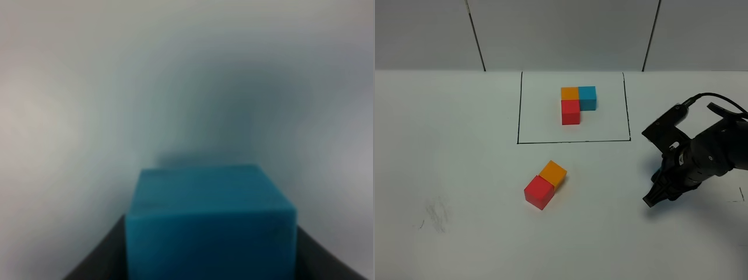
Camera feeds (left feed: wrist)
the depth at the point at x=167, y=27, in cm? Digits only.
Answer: 13.6
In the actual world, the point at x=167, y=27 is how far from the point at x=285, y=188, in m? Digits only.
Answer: 0.081
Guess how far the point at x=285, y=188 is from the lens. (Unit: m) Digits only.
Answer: 0.147
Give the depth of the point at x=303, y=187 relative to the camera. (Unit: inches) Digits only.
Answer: 5.8
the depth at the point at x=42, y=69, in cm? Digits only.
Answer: 13.2
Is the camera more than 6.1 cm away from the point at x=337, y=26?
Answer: yep
